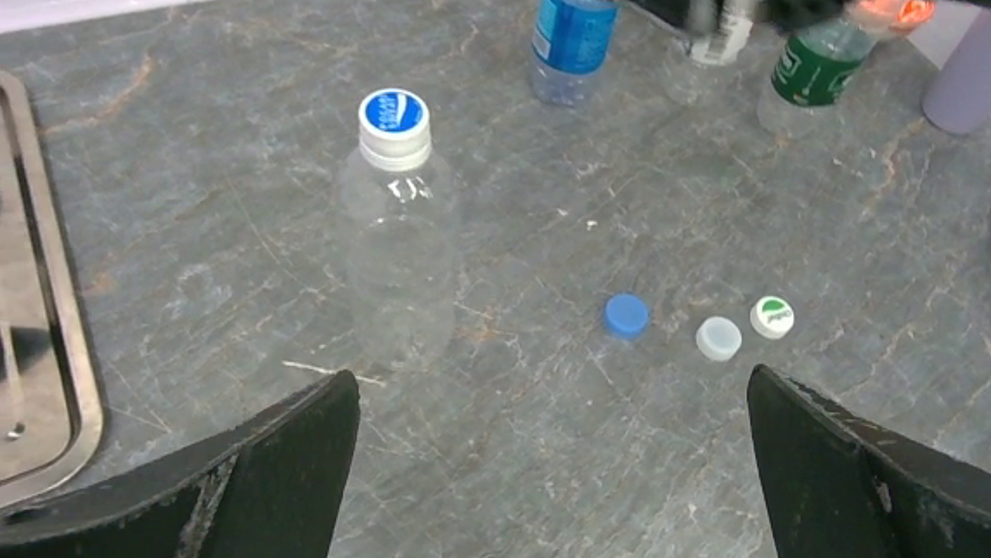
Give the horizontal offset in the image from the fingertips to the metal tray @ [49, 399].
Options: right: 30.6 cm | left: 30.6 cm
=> left: 30.6 cm
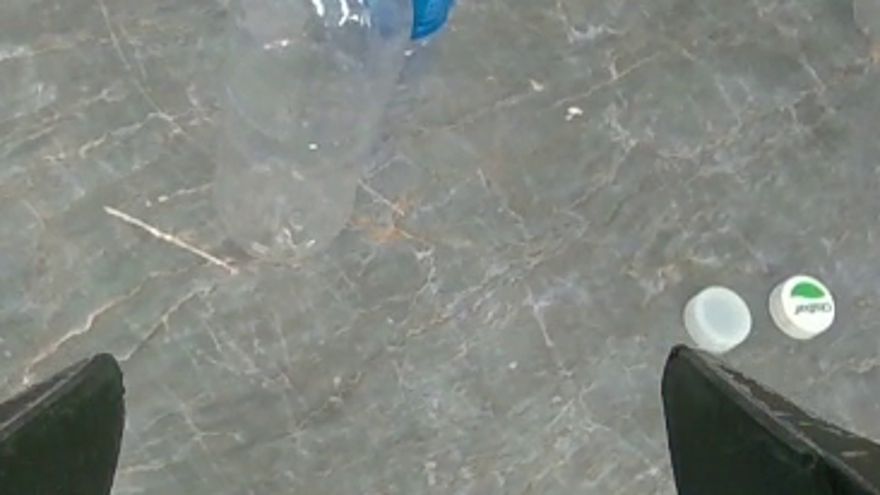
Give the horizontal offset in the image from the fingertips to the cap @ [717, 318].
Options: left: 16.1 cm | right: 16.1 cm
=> right: 16.1 cm
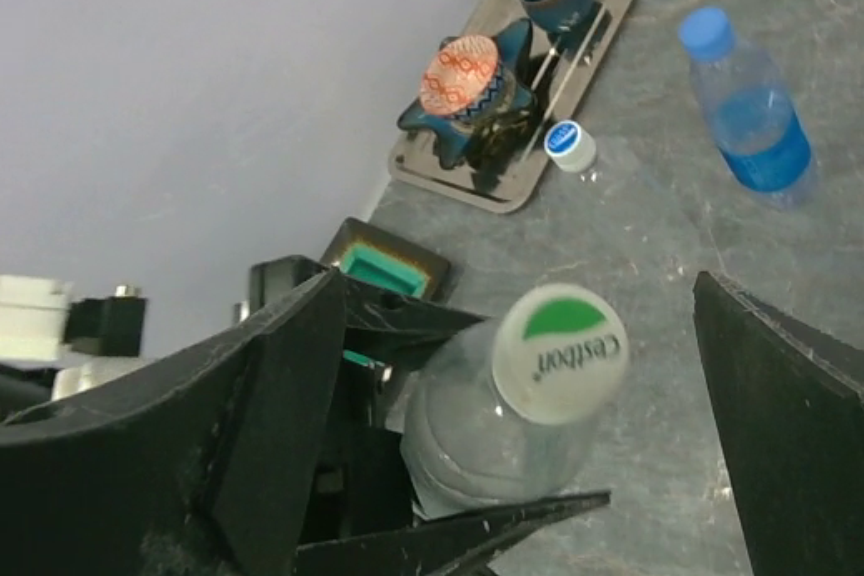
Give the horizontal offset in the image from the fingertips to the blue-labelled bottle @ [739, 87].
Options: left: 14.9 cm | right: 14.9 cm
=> right: 14.9 cm
